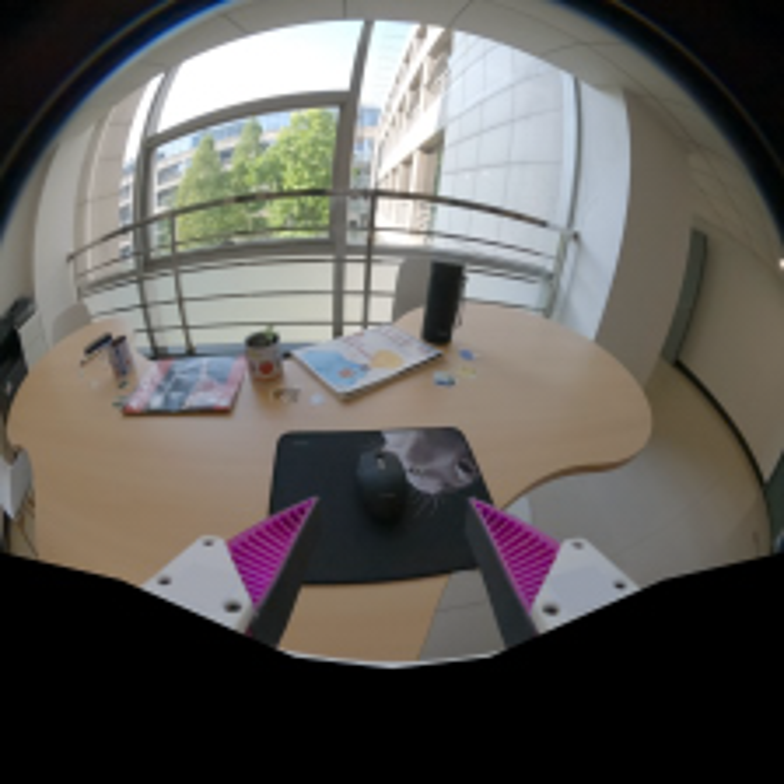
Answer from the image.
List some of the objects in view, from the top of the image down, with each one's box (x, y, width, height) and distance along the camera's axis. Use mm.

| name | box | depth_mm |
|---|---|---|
| gray chair | [392, 259, 38, 63] | 1395 |
| black cylindrical speaker | [420, 262, 46, 81] | 678 |
| pen holder cup | [245, 332, 39, 50] | 528 |
| red magazine | [122, 357, 123, 59] | 546 |
| black mouse pad | [270, 427, 224, 157] | 324 |
| black computer mouse | [357, 448, 53, 74] | 360 |

